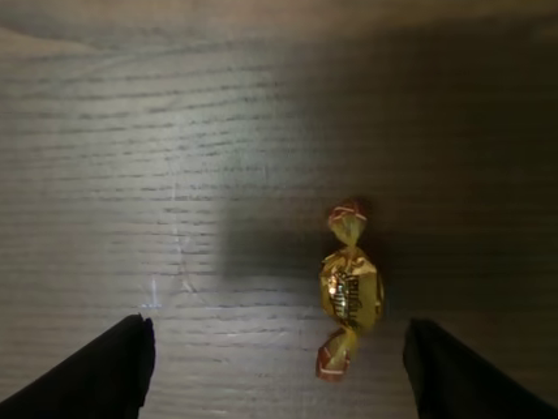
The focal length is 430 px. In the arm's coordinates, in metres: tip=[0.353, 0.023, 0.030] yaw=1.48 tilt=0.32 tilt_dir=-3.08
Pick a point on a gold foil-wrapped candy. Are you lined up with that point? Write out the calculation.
Gold foil-wrapped candy: pixel (348, 291)
Where the gripper would land: (293, 256)
Error right in the image ≈ 0.017 m
Error up in the image ≈ -0.006 m
Image right, in the arm's axes = (cos(yaw), sin(yaw)) = (cos(1.48), sin(1.48)) = (0.091, 0.996)
Image up, in the arm's axes = (-sin(yaw), cos(yaw)) = (-0.996, 0.091)
Move = error right · image right + error up · image up = 0.017 · (0.091, 0.996) + (-0.006) · (-0.996, 0.091) = (0.008, 0.016) m
New position = tip + move = (0.353, 0.023) + (0.008, 0.016) = (0.361, 0.039) m
Length of the move = √(0.008² + 0.016²) = 0.018 m
Lined up (within 0.02 m)? 0.018 < 0.02, so yes
